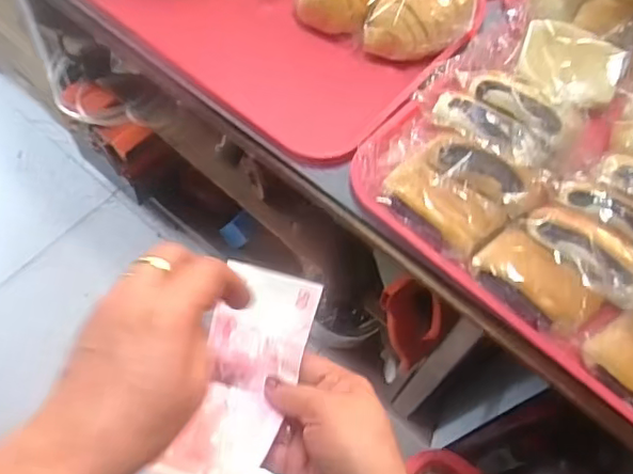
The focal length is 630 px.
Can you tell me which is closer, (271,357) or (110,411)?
(110,411)

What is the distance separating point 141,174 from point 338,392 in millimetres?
1018

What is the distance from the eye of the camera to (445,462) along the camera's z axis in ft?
2.814

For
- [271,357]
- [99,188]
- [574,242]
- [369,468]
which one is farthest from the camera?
[99,188]

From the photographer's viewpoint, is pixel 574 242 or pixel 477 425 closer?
pixel 574 242

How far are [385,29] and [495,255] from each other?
25.6 cm

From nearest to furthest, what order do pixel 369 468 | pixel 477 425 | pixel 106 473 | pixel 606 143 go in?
pixel 106 473
pixel 369 468
pixel 606 143
pixel 477 425

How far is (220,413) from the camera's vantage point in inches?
14.93

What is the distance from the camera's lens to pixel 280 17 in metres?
0.703

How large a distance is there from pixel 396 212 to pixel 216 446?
0.302 metres

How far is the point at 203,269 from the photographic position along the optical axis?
31.5cm

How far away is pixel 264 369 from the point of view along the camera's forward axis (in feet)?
1.320

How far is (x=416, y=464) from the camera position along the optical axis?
2.836 ft

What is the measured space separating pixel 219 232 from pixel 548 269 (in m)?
0.837

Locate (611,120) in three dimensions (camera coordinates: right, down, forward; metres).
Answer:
(0.280, -0.111, 0.623)

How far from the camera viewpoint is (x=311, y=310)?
1.320 ft

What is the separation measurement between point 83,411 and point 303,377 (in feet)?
0.539

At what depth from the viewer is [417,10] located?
0.641m

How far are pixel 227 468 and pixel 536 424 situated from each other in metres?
0.735

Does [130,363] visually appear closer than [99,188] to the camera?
Yes

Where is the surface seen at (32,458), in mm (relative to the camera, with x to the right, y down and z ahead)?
(-118, 92, 251)

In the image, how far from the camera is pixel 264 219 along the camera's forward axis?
1.022m

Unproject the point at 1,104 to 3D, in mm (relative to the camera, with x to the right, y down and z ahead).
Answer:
(-722, -304, 1413)
